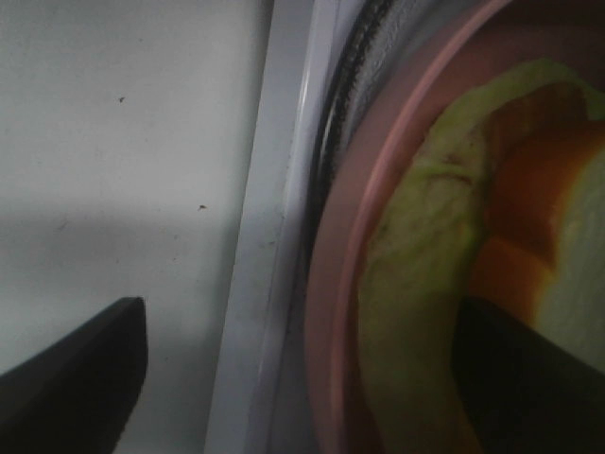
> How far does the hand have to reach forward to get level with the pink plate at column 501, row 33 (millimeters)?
45 millimeters
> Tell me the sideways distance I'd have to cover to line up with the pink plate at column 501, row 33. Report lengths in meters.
Right 0.059 meters
